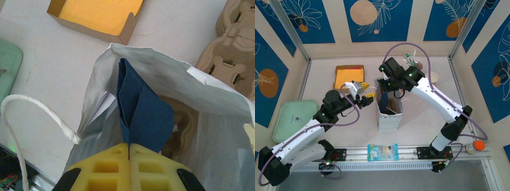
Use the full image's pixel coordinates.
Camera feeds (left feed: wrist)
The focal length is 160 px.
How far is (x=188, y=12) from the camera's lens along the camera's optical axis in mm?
360

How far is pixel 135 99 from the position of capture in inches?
4.22

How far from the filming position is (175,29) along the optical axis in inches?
14.30

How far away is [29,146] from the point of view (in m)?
0.418

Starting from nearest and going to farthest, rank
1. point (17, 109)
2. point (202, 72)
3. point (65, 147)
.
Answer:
point (202, 72), point (65, 147), point (17, 109)

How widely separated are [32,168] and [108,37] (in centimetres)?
39.0

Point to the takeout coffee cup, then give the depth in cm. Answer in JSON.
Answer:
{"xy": [181, 119], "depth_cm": 30.6}

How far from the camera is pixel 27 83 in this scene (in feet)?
1.444

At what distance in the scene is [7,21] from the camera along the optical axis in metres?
0.480

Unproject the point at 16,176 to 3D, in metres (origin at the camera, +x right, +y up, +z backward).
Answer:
(-0.289, -0.211, -0.407)

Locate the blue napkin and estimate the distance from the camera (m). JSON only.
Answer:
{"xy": [144, 111], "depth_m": 0.115}

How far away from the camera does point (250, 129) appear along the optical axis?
0.291 feet

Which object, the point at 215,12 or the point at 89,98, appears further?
the point at 215,12

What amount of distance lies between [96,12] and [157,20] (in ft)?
0.517

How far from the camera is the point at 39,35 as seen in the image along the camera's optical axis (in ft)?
1.471

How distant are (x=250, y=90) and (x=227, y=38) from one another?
0.316 ft

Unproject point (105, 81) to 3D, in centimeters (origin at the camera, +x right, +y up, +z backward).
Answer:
(-1.6, 1.1, -11.7)

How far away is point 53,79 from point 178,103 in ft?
1.074

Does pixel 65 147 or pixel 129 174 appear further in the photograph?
pixel 65 147
